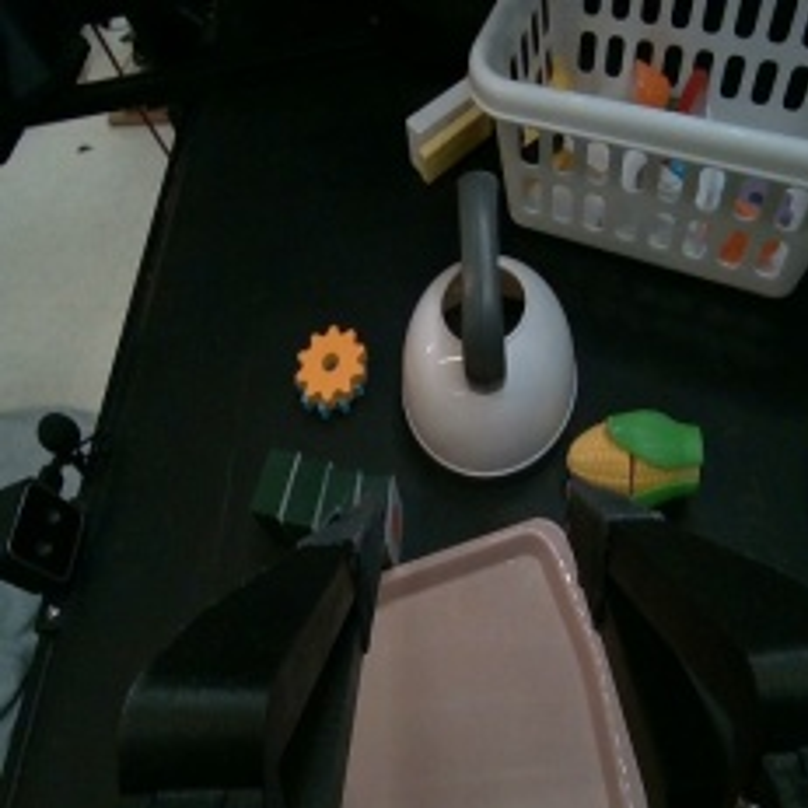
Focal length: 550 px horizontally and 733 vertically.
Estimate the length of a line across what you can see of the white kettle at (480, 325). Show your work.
Real span ~ 10.2 cm
Opposite edges: (410, 325), (564, 325)
Apparent span = 564 - 410 = 154 px
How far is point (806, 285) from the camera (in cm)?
41.7
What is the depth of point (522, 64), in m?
0.460
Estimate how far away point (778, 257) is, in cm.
39.2
